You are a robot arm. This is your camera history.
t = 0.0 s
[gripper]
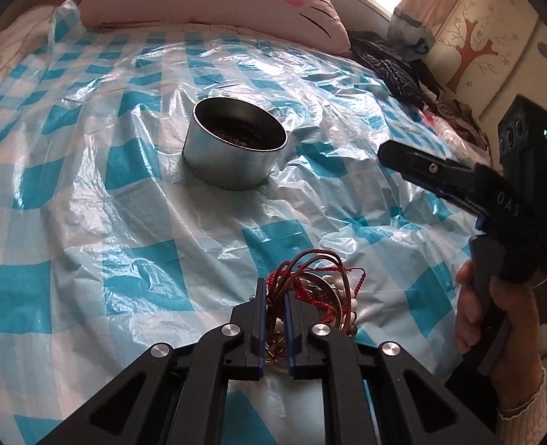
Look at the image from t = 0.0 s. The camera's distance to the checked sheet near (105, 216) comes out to 13.7 cm.
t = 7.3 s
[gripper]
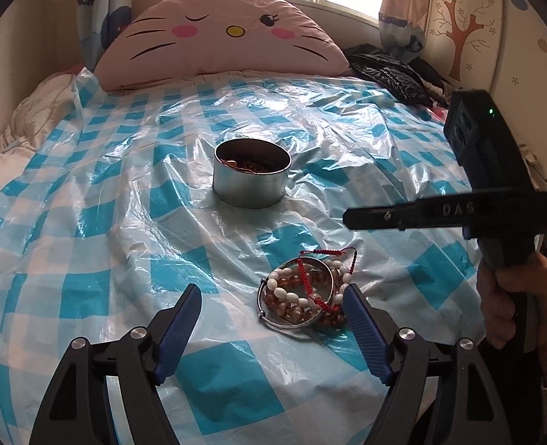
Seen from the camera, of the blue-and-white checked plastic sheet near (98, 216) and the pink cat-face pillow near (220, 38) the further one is the pink cat-face pillow.
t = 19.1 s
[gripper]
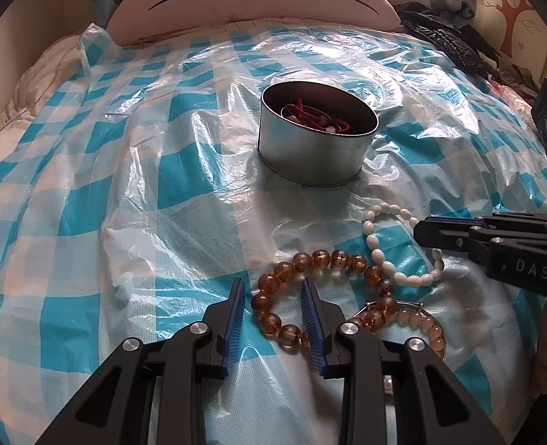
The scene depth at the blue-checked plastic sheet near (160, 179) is 15.7 cm.
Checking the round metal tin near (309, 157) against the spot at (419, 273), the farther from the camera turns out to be the round metal tin near (309, 157).
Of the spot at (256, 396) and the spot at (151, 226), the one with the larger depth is the spot at (151, 226).
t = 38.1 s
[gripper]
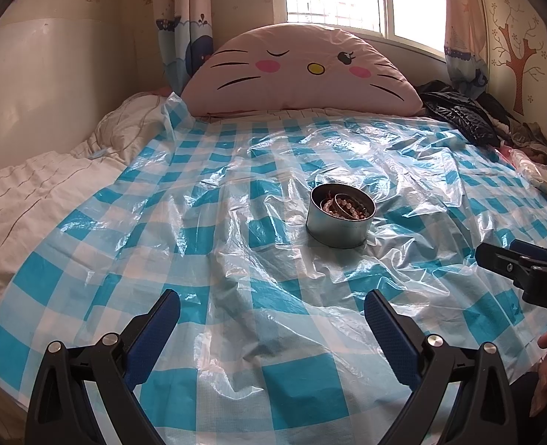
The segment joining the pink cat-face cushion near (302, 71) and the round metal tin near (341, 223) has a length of 79.3 cm.
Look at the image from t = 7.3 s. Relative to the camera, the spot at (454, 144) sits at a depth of 15.7 cm.
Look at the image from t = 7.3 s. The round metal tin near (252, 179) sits 24.8 cm from the camera.
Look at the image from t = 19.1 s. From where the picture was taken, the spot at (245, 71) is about 29.4 cm away.
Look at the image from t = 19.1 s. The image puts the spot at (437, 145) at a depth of 18.6 cm.
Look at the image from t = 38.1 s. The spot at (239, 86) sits 79.2 cm from the camera.
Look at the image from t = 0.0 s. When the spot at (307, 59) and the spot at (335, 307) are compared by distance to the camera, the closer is the spot at (335, 307).
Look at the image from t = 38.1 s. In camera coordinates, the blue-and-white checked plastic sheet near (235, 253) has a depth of 28.0 cm.
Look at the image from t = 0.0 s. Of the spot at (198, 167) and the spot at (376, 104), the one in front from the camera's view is the spot at (198, 167).
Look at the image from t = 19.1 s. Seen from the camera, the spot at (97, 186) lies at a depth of 16.0 cm.
